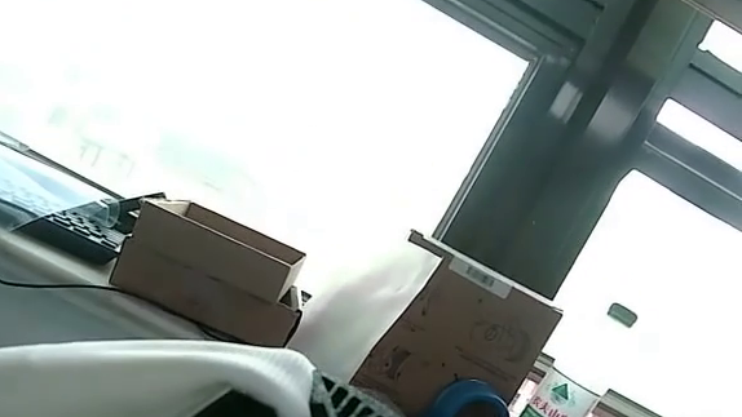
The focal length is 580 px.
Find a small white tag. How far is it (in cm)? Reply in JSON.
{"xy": [462, 267], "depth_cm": 60.5}
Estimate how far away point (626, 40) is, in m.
0.675
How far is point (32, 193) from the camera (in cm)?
60.3
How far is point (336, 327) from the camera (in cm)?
59.6
